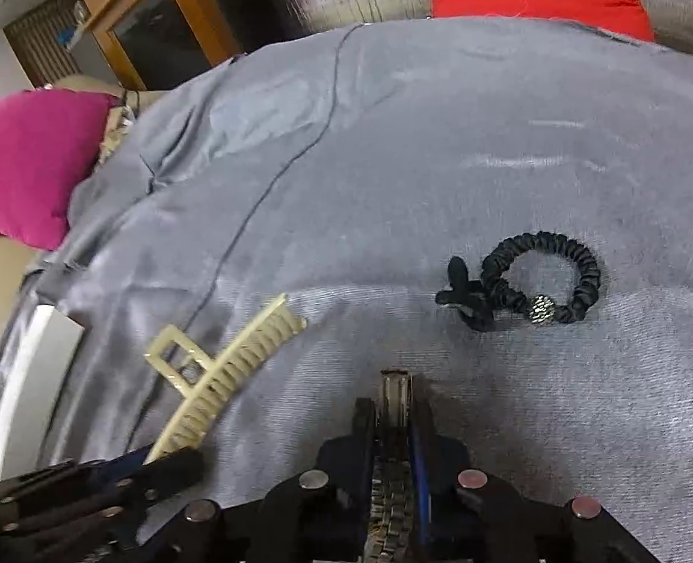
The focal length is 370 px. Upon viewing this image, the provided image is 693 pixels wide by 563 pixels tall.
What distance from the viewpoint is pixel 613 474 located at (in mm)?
93

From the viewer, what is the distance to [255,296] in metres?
0.244

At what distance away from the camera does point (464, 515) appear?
6.2 cm

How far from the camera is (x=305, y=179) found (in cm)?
32.1

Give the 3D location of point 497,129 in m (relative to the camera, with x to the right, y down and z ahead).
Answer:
(0.119, -0.127, 0.264)

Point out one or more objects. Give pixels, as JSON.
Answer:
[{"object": "black scrunchie hair tie", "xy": [537, 282]}, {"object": "metal link watch band", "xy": [390, 519]}]

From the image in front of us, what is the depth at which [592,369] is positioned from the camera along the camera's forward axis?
122 mm

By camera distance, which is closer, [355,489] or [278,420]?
[355,489]

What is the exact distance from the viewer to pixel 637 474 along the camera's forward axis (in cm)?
8.8

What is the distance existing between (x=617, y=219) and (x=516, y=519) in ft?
0.583

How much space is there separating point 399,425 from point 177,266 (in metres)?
0.266

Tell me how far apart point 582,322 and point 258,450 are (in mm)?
164

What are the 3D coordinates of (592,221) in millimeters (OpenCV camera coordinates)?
(133, -36, 168)

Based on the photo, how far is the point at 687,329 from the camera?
108 mm

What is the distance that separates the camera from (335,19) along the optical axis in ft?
2.578

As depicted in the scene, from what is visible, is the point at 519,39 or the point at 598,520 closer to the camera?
the point at 598,520

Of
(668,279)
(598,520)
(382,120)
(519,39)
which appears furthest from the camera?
(519,39)

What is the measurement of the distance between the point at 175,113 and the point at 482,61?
0.481 m
